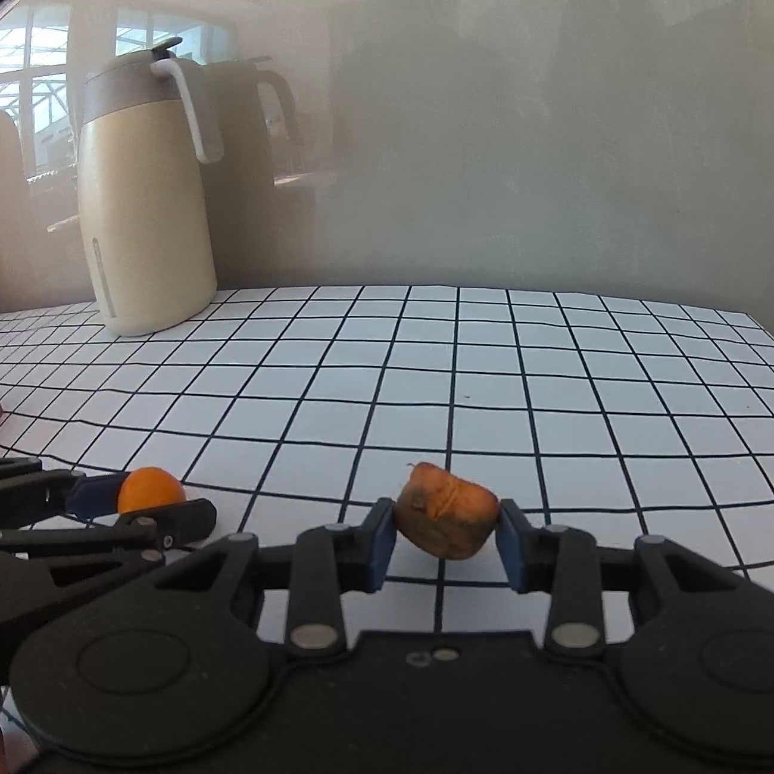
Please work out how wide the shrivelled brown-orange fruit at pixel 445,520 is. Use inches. About 1.2 in.
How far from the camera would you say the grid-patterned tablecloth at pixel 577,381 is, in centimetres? About 29.1 cm.
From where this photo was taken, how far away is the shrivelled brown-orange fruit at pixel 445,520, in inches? About 5.0 in.
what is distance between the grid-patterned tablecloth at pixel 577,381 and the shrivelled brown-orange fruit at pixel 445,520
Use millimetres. About 193 mm.
